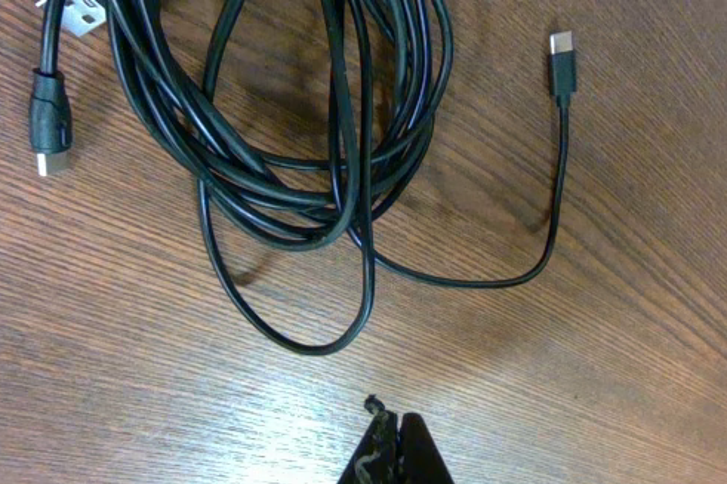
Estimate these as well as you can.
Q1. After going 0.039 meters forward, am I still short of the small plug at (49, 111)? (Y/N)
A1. Y

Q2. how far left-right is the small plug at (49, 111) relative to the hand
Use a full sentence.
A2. The lateral move that lines the hand up with the small plug at (49, 111) is 92 millimeters left.

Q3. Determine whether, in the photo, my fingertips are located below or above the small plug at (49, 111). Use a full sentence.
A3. The fingertips appear below the small plug at (49, 111) in the photo.

